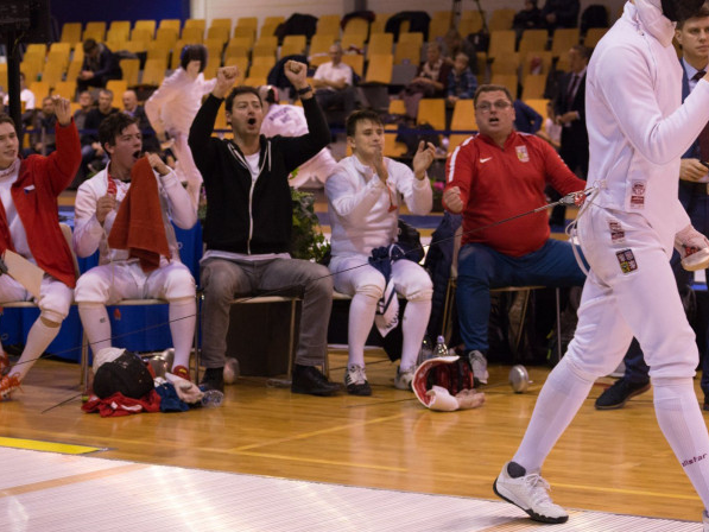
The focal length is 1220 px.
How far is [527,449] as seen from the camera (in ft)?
10.3

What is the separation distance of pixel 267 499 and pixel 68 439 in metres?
1.25

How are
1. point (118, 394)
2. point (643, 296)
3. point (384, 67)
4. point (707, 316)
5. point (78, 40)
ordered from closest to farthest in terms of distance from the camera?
1. point (643, 296)
2. point (118, 394)
3. point (707, 316)
4. point (384, 67)
5. point (78, 40)

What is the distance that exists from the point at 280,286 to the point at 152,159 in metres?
0.80

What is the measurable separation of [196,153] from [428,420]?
1618mm

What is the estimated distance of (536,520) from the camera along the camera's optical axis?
3139mm

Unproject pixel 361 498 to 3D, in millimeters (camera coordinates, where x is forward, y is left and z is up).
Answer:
(3404, -20, -645)

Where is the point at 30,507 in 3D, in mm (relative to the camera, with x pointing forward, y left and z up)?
(3317, 886, -661)

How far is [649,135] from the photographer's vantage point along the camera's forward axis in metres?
2.86

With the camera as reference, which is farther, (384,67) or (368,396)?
(384,67)

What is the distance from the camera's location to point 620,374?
574cm

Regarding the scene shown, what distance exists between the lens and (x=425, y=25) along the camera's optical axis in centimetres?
1439

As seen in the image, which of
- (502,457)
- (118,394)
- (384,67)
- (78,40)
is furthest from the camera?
(78,40)

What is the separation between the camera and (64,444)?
4.28m

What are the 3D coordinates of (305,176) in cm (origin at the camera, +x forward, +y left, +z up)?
(630, 25, 46)

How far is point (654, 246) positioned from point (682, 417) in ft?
1.35

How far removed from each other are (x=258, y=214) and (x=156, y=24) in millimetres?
12490

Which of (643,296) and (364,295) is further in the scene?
(364,295)

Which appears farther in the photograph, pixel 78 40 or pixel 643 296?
pixel 78 40

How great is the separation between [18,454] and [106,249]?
5.32 feet

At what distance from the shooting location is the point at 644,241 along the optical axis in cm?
297

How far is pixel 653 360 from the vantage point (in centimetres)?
294

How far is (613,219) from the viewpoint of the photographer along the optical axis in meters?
3.00
